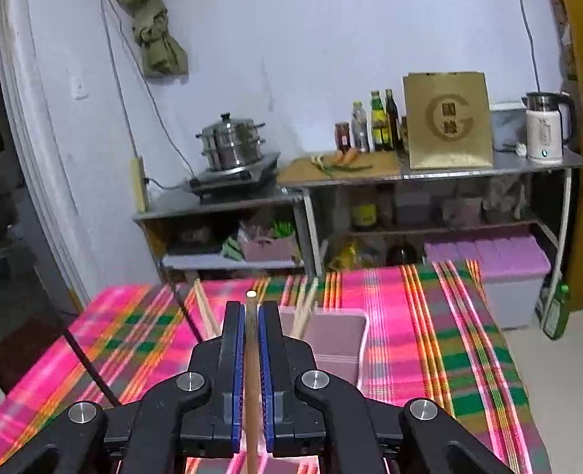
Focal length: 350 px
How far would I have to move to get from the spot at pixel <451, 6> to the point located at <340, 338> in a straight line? 1514 millimeters
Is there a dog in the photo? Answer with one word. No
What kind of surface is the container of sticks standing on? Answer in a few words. A colourful checked cloth
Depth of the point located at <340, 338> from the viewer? 343 millimeters
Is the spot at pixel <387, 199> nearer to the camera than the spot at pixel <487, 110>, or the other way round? the spot at pixel <487, 110>
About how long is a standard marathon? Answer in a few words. About 42 kilometres
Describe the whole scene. A black gripper is holding a thin wooden stick upright in front of a light-coloured container with more sticks in it. The container stands on a brightly striped and checked cloth. Behind it are counters with a metal pot, some bottles, a square board and a kettle, against a pale wall.
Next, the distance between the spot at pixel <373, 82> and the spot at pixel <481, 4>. 665 millimeters
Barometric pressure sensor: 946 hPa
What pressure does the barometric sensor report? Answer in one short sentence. The barometric sensor reports 946 hPa.
